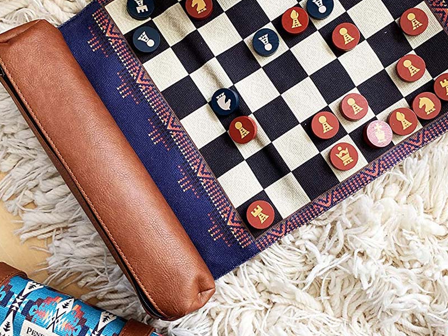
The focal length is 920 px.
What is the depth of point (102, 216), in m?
0.785
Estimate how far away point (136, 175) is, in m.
0.804
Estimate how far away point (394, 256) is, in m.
0.861
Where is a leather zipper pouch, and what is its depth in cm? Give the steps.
Position in the image: (101, 169)
Endpoints: (11, 29), (192, 309)
Size in pixels = sqrt((192 - 11)^2 + (309 - 29)^2) = 333 px
Actual size ≈ 28.7 cm
Distance = focal length * actual size / size in pixels = 920 * 28.7 / 333 = 79.3 cm
